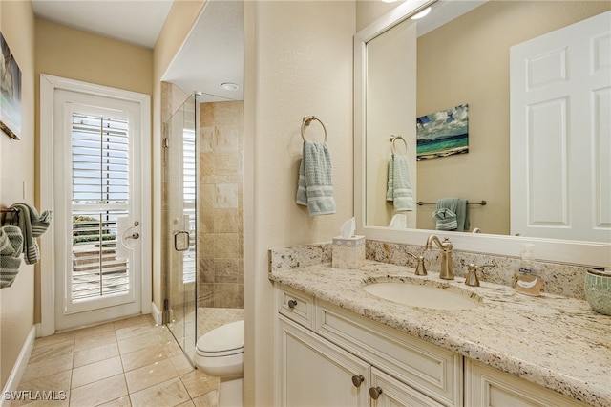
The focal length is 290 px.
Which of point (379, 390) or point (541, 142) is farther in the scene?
point (541, 142)

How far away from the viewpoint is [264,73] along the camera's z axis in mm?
1284

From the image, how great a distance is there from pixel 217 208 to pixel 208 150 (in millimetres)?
591

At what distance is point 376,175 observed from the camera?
1.58 meters

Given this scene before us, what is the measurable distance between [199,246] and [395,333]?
2.27 meters

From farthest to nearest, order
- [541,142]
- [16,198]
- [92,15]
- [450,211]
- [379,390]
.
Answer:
[92,15] > [16,198] > [450,211] > [541,142] > [379,390]

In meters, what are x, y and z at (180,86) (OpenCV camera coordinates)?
(-1.27, -1.20, 2.95)

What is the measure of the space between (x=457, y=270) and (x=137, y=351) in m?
2.36

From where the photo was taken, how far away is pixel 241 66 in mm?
2541

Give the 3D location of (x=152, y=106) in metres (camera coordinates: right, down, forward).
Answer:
(-1.59, -1.01, 2.99)

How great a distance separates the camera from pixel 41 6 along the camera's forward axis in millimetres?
2346

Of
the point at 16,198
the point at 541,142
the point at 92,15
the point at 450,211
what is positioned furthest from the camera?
the point at 92,15

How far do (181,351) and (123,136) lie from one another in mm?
2085

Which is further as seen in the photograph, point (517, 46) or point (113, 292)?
point (113, 292)

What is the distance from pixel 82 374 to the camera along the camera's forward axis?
192 cm

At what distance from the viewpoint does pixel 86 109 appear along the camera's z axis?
8.83 feet

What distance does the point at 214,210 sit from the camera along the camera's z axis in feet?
9.65

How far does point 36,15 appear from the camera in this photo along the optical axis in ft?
8.06

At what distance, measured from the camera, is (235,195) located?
9.71 ft

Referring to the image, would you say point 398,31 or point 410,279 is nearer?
point 410,279

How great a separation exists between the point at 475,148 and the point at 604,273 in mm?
584

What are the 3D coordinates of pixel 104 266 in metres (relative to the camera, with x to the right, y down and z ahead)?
(-1.92, 0.60, 2.75)

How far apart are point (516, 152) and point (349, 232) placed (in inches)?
29.1
